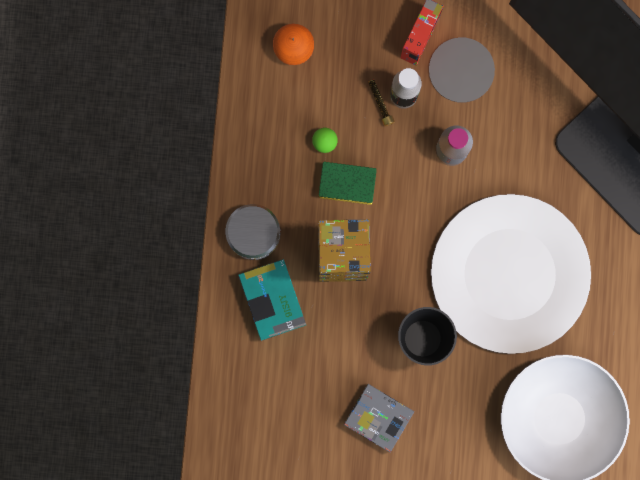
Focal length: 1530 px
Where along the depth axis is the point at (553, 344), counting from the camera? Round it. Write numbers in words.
Eight feet.

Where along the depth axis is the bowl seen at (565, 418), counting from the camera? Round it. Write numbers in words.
Eight feet.

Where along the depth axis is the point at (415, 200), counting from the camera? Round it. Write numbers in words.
Eight feet.

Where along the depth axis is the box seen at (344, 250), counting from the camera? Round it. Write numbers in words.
Seven feet.

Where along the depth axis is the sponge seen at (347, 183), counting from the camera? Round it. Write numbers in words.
Eight feet.

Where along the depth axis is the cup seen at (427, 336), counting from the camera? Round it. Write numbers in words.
Eight feet.

